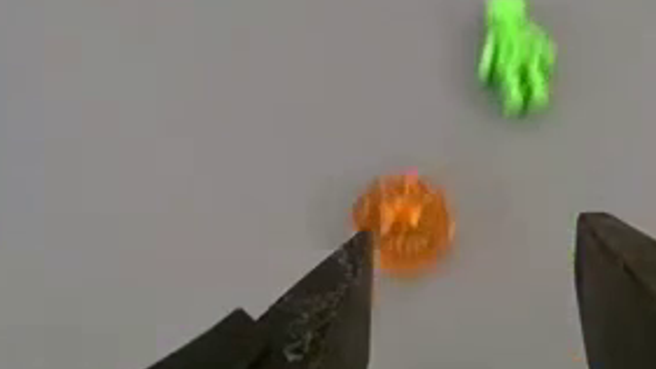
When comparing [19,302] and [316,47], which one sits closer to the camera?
[19,302]

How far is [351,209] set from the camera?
18.8 cm

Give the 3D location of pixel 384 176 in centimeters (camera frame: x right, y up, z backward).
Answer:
(1.4, 0.2, -19.1)

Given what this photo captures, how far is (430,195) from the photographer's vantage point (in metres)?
0.178

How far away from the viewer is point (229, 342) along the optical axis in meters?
0.071

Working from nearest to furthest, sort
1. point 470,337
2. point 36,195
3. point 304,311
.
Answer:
point 304,311 → point 470,337 → point 36,195

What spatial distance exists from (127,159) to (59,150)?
0.70 inches

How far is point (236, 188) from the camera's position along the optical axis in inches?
7.55

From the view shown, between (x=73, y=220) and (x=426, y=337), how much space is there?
0.293 ft

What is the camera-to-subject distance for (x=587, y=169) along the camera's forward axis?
0.189 meters

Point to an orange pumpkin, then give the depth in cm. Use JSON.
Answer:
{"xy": [402, 218], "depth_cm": 17.7}

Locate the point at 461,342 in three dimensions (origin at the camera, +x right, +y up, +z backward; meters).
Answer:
(0.030, -0.035, -0.173)

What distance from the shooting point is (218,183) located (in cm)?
19.2

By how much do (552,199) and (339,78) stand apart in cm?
6.4

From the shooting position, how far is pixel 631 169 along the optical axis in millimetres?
188

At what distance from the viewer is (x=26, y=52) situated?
0.694 feet
